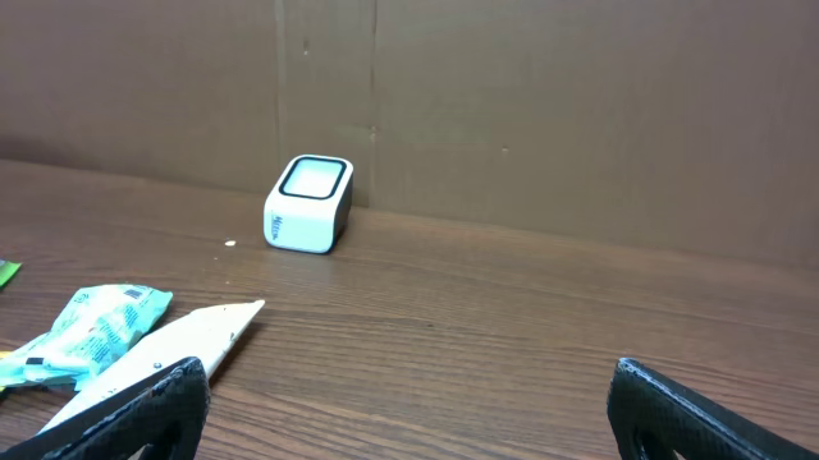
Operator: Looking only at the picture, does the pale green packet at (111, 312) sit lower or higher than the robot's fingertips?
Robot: Higher
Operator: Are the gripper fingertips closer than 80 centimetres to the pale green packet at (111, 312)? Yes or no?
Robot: Yes
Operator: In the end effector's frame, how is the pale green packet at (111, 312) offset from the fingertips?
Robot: Left 24.0 centimetres, down 13.0 centimetres and forward 20.3 centimetres
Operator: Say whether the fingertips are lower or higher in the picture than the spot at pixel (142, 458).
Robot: Higher
